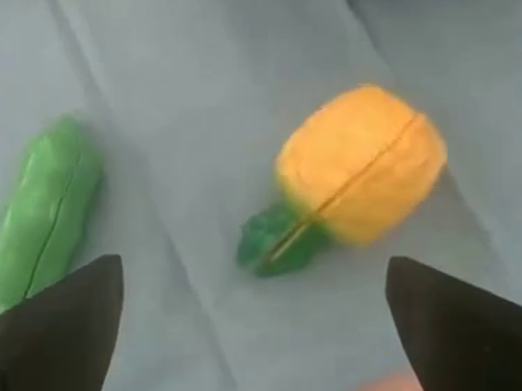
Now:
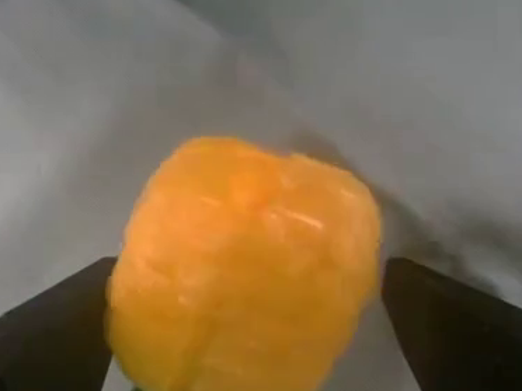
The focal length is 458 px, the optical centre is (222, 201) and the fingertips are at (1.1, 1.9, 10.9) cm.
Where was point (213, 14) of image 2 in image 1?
[372, 28]
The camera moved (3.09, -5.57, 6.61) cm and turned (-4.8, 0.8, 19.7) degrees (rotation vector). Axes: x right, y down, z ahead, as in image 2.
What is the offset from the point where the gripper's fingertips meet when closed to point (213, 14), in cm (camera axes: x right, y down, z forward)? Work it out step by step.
In image 1: (372, 28)
Lens distortion: small
With the camera's turn undone = (372, 28) rotated by (4.8, -0.8, -19.7) degrees = (295, -58)
Shift in x = 295 − 213 = 82 px
Pixels from centre = 295 − 222 = 73 px
Depth = (focal length × move right − pixels from centre × move ahead) / shift = (458 × 3.09 − 73 × 6.61) / 82 = (1415.22 − 482.53) / 82 = 932.69 / 82 = 11.4 cm
Right of the camera = (x − centre x) × depth / focal length = (213 − 222) × 11.4 / 458 = -0.2 cm
Down from the camera = (y − centre y) × depth / focal length = (14 − 201) × 11.4 / 458 = -4.7 cm
From the fingertips = (right, down, depth) − fingertips = (-0.2, -4.7, 11.4) − (1.1, 1.9, 10.9) = (-1.3, -6.6, 0.5) cm
Between the fingers? no
